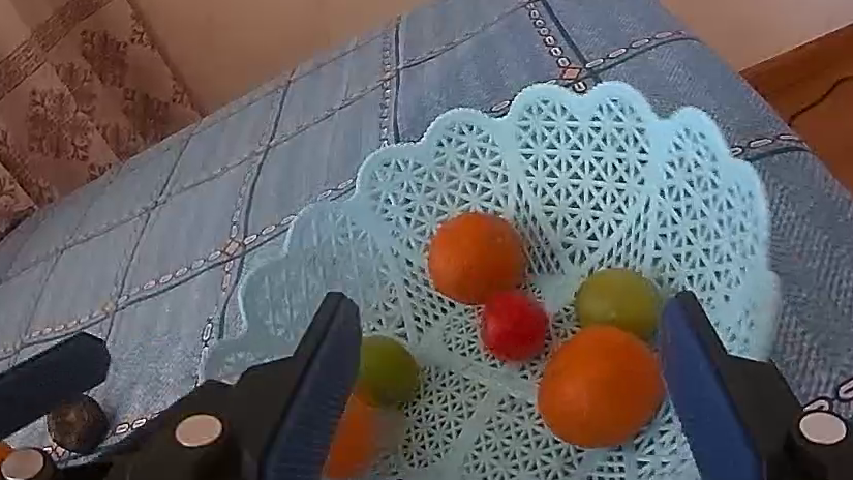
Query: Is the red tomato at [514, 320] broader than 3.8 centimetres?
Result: no
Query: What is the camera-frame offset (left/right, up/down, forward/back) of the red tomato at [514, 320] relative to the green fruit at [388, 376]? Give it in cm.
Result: 4.7 centimetres right / 2.4 centimetres up / 0.5 centimetres back
